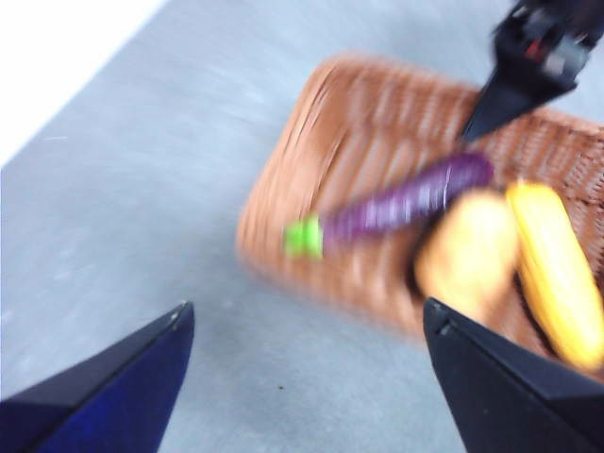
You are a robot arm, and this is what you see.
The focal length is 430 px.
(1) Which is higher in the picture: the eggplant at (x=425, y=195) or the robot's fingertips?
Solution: the eggplant at (x=425, y=195)
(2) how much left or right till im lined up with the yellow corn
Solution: 17.7 centimetres right
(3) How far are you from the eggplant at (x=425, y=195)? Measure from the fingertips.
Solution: 23.8 centimetres
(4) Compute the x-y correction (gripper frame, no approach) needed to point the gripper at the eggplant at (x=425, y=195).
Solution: 9.3 centimetres right and 2.6 centimetres down
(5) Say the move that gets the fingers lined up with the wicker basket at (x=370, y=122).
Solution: 5.7 centimetres right and 2.4 centimetres up
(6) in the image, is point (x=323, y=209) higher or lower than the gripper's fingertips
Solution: higher
